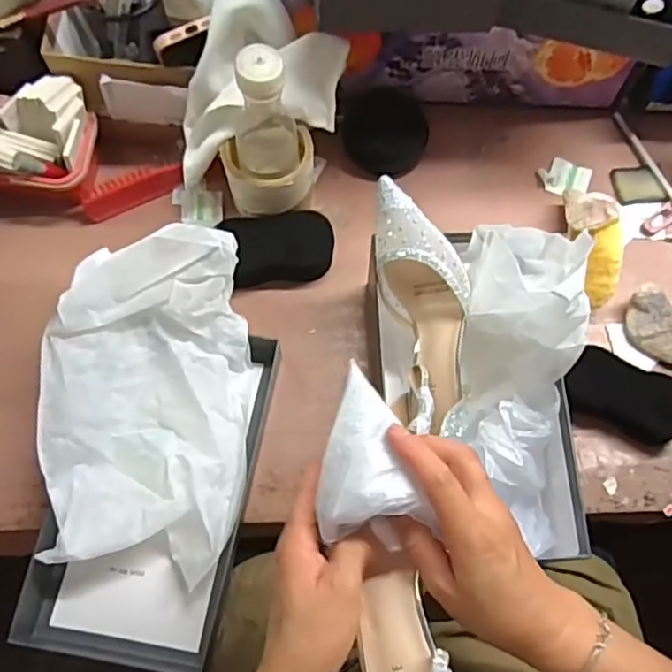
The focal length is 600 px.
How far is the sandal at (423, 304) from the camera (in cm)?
53.4
